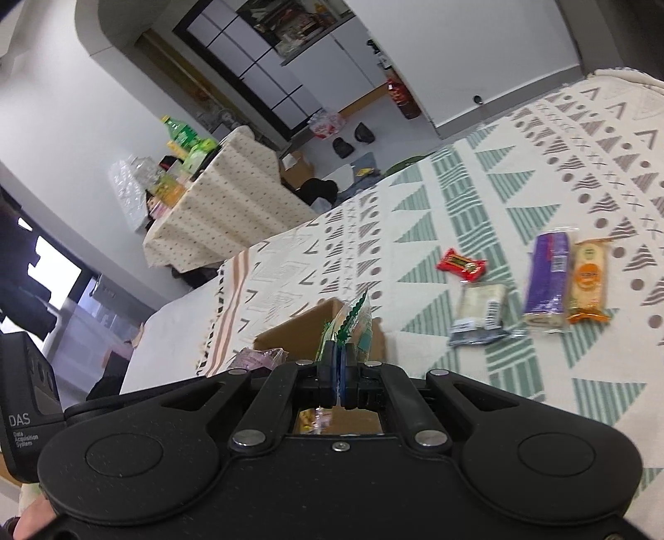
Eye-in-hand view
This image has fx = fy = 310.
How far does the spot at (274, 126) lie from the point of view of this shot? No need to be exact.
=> 123 in from the camera.
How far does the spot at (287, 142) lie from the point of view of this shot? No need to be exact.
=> 126 in from the camera.
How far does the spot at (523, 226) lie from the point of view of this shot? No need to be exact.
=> 14 in from the camera.
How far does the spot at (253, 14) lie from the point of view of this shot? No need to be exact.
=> 82 in from the camera.
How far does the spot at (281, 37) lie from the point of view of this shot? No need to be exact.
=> 88 in from the camera.
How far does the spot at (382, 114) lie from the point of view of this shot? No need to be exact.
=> 82 in from the camera.
